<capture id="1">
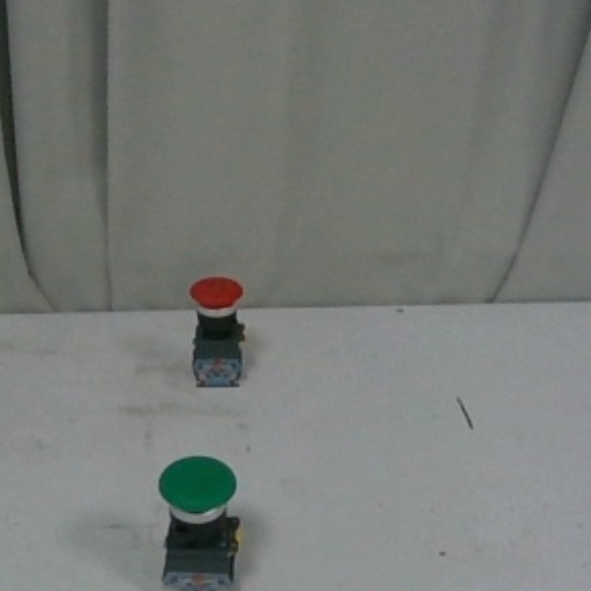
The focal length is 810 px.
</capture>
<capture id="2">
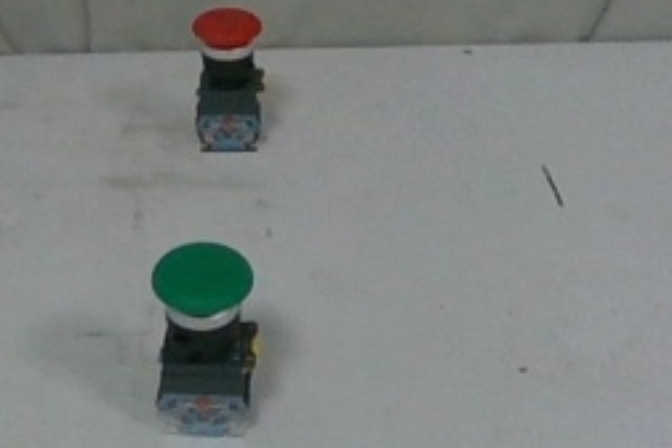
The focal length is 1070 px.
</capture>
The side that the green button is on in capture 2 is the left.
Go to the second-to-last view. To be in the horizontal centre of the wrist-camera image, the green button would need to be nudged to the right.
